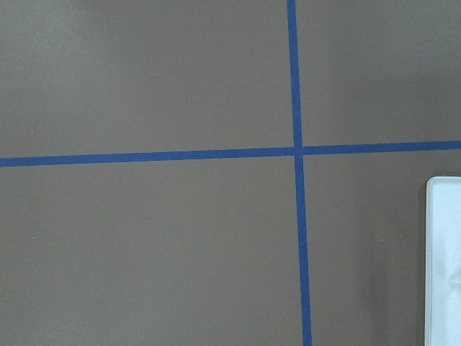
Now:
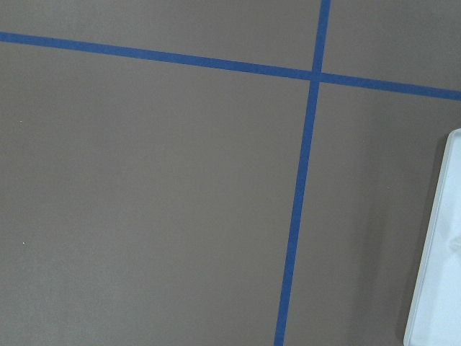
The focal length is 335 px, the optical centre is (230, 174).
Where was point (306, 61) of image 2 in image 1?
[287, 140]
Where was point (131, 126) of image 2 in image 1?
[138, 224]
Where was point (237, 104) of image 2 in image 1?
[232, 187]
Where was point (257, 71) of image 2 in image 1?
[245, 154]
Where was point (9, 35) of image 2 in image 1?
[11, 160]
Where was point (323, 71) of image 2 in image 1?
[304, 145]
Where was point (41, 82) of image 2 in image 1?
[48, 198]
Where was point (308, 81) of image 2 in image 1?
[293, 156]
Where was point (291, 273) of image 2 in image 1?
[309, 335]
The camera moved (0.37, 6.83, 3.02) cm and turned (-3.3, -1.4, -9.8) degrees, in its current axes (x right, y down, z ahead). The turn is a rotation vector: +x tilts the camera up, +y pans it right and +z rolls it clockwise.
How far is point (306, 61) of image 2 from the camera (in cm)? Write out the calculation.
In image 1: (287, 140)
Lens distortion: small
Corrected for the turn = (287, 140) rotated by (3.3, 1.4, 9.8) degrees = (303, 131)
Parallax in y = 131 − 61 = 70 px
Pixels from centre = 131 − 174 = -43 px
Depth = (focal length × move down − pixels from centre × move ahead) / parallax = (335 × 6.83 − (-43) × 3.02) / 70 = (2288.05 − (-129.86)) / 70 = 2417.91 / 70 = 34.5 cm
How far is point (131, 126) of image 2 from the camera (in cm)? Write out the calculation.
In image 1: (138, 224)
Lens distortion: small
Corrected for the turn = (138, 224) rotated by (3.3, 1.4, 9.8) degrees = (142, 189)
Parallax in y = 189 − 126 = 63 px
Pixels from centre = 189 − 174 = 15 px
Depth = (focal length × move down − pixels from centre × move ahead) / parallax = (335 × 6.83 − 15 × 3.02) / 63 = (2288.05 − 45.3) / 63 = 2242.75 / 63 = 35.6 cm
